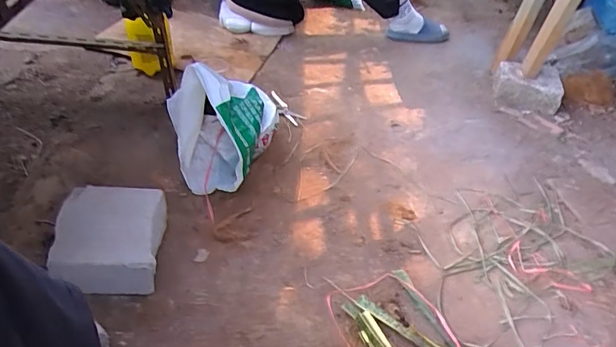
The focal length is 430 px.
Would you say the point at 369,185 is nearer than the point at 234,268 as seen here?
No

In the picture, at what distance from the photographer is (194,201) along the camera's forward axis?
1.035 meters

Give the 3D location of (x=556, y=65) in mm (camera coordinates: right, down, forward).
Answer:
(931, -406, 1623)

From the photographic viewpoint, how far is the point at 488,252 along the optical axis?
977 millimetres

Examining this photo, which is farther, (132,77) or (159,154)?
(132,77)

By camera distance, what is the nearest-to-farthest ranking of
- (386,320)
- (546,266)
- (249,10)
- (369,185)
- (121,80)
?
(386,320) → (546,266) → (369,185) → (121,80) → (249,10)

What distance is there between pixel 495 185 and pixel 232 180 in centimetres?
69.7

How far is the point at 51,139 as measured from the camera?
111.1cm

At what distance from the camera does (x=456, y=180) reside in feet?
3.805

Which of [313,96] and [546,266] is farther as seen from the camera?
[313,96]

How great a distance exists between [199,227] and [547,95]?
1.173 m

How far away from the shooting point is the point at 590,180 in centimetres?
119.9

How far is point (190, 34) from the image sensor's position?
5.226 feet

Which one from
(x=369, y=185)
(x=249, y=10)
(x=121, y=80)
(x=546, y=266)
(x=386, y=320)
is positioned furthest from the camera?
(x=249, y=10)

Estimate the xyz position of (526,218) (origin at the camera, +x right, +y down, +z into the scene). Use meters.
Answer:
(0.540, 0.111, 1.066)

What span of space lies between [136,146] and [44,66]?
0.506 meters

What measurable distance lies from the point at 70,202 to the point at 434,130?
1.004 meters

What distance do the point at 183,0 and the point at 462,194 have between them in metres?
1.302

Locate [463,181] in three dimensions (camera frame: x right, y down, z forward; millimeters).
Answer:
(417, 22, 1157)

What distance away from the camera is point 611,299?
920 millimetres

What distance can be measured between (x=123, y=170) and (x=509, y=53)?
1.325 meters

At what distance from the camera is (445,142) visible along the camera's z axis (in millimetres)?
1297

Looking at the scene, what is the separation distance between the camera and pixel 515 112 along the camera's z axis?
1.415 meters
